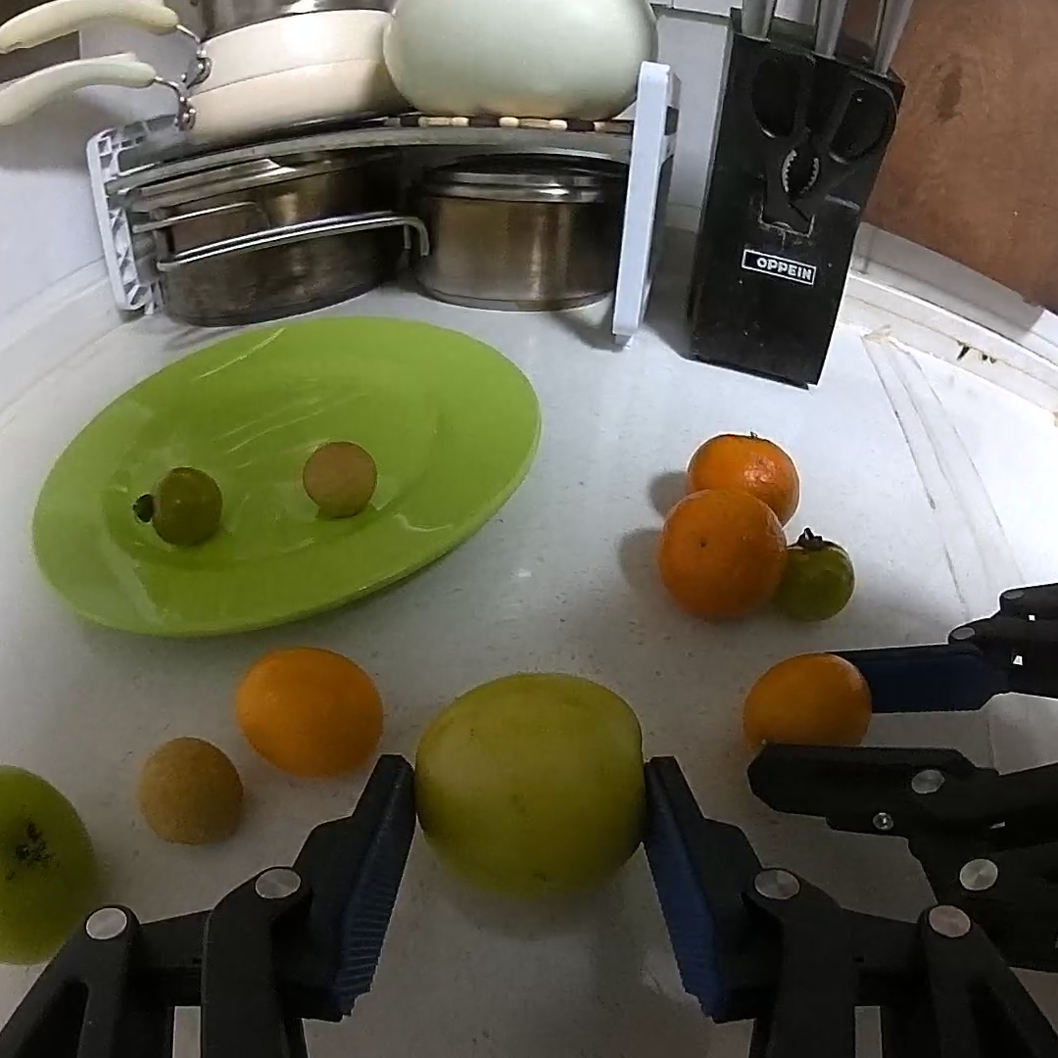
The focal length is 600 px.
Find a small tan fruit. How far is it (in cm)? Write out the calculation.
Location: (339, 478)
Opposite edges: (307, 495), (375, 461)
Size in pixels = √((375 − 307)² + (495 − 461)²) = 76 px
Physical size ≈ 2.6 cm
Distance from the camera = focal length × physical size / size in pixels = 600 × 2.6 / 76 = 20.5 cm
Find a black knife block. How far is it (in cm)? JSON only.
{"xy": [787, 237], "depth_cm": 25.6}
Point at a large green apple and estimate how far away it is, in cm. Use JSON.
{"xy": [530, 786], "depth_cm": 10.3}
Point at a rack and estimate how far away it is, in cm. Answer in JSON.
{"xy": [376, 138], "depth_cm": 24.2}
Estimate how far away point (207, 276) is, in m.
0.309
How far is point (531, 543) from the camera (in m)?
0.210
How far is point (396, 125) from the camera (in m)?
0.261
